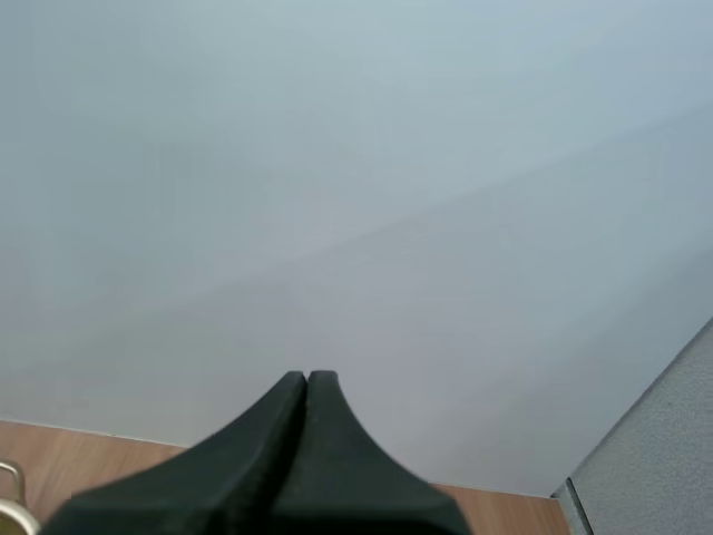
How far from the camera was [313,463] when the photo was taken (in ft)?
0.22

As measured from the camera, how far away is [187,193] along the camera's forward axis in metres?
0.36

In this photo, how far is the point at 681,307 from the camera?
42.7cm

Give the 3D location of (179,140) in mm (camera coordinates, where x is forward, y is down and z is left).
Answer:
(333, -102, 139)

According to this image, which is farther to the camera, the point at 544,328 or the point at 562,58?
the point at 544,328

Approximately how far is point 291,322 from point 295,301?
2.8 centimetres

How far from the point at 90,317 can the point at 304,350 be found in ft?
0.72

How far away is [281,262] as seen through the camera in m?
0.40

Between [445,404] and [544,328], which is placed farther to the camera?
[445,404]

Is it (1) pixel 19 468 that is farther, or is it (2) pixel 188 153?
(1) pixel 19 468

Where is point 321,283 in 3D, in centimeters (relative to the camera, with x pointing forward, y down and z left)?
(40.9, 1.1, 3.6)

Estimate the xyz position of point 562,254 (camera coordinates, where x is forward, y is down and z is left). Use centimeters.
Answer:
(39.1, -1.6, -18.4)

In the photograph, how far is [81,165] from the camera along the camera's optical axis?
344 mm

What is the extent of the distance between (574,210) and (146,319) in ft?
1.37

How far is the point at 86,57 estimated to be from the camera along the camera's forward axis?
299mm

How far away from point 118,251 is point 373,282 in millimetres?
235

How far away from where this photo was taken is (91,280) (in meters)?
0.41

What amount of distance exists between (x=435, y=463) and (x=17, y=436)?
0.52 meters

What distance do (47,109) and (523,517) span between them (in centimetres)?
69.7

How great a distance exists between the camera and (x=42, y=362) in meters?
0.47

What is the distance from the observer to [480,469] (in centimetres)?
57.9

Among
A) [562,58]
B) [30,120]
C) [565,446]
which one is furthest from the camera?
[565,446]

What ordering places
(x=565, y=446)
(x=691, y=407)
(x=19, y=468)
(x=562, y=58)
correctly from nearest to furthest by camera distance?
(x=562, y=58), (x=19, y=468), (x=691, y=407), (x=565, y=446)
